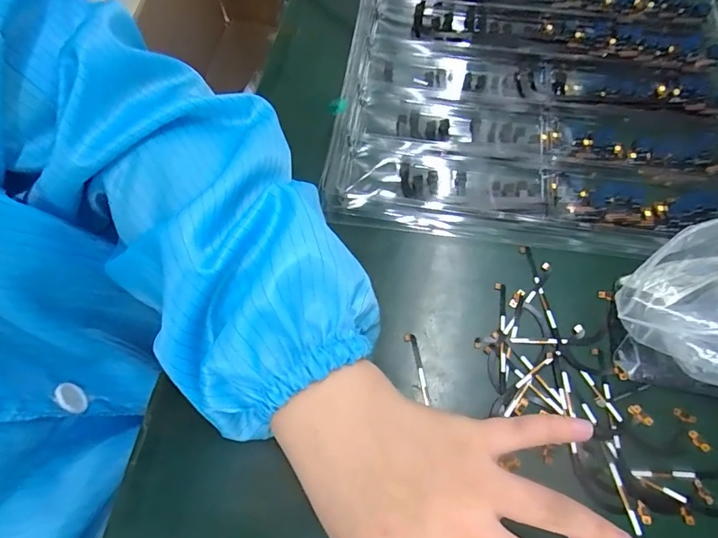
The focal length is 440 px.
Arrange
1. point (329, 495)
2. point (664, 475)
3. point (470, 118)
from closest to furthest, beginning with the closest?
point (329, 495)
point (664, 475)
point (470, 118)

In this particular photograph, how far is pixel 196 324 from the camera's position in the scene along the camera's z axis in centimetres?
18.6

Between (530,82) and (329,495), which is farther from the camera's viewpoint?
(530,82)

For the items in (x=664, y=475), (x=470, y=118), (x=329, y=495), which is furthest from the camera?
(x=470, y=118)

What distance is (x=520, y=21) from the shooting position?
308mm

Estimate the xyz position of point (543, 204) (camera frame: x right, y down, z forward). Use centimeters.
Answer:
(11.3, -3.9, 26.4)

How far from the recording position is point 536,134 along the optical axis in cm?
28.2

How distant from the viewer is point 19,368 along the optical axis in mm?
229

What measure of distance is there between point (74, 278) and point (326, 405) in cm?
16.1

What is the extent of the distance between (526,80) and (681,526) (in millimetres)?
271

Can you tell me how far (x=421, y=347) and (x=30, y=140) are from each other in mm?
219

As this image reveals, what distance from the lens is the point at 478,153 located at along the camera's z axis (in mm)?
274

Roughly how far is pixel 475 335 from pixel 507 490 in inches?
3.18

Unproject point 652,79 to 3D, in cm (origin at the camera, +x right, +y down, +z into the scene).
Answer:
(19.8, -12.8, 28.7)

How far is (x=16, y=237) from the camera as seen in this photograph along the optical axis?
0.670 ft

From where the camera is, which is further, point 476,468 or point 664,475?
point 664,475

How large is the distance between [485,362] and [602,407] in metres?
0.06

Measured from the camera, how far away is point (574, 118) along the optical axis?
0.919ft

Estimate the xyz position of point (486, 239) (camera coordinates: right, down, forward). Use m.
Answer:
(0.077, -0.018, 0.261)

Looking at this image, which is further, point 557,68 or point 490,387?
point 557,68

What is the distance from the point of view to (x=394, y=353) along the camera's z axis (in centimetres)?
24.5

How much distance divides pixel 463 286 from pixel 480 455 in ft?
0.31

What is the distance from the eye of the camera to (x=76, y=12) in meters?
0.22
